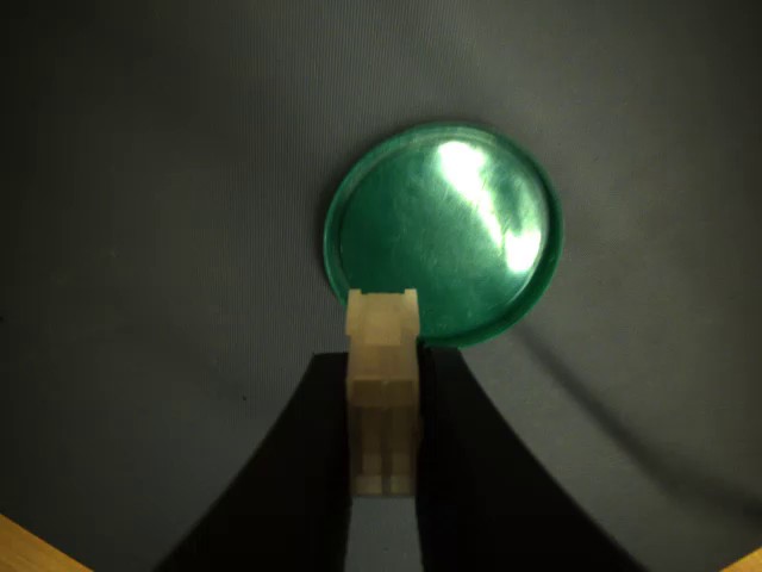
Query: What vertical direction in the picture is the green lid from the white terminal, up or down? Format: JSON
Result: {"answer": "up"}
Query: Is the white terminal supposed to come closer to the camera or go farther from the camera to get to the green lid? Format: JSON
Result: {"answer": "farther"}
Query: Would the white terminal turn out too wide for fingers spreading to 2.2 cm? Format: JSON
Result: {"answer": false}
